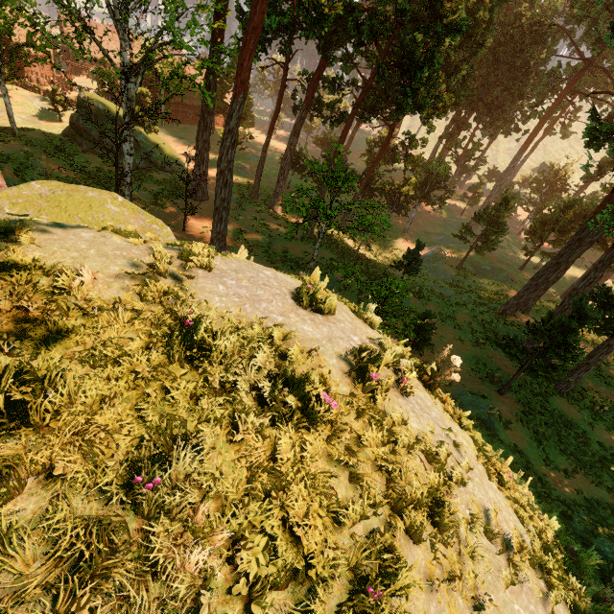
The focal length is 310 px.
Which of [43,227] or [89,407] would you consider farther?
[43,227]

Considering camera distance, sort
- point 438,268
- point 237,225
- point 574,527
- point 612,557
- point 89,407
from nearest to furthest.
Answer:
1. point 89,407
2. point 612,557
3. point 574,527
4. point 237,225
5. point 438,268

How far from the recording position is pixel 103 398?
2.47 meters

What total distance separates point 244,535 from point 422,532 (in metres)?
1.64

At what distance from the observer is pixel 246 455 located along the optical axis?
259 centimetres

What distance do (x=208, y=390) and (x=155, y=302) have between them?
1.33 metres

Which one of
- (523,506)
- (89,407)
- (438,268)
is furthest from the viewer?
(438,268)

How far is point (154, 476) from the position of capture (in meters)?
2.12

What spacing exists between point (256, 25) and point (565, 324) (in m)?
19.1

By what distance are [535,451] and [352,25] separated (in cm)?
2625

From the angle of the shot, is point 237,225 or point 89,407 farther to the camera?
point 237,225

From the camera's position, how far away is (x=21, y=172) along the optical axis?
20750 mm

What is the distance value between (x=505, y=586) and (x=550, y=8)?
64376 millimetres

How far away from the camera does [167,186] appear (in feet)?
88.3

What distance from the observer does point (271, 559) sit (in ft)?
7.06

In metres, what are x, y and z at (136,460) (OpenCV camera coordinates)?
(-1.23, 1.11, 2.22)

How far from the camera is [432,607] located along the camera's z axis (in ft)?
8.07

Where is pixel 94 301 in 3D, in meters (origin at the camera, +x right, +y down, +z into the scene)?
(-2.15, -0.05, 3.11)

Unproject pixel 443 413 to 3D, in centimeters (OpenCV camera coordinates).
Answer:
(215, 166, 482)

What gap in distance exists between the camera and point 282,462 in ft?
8.58

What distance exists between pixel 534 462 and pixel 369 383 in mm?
14365

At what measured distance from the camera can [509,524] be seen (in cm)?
388

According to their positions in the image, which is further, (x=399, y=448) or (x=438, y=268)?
(x=438, y=268)
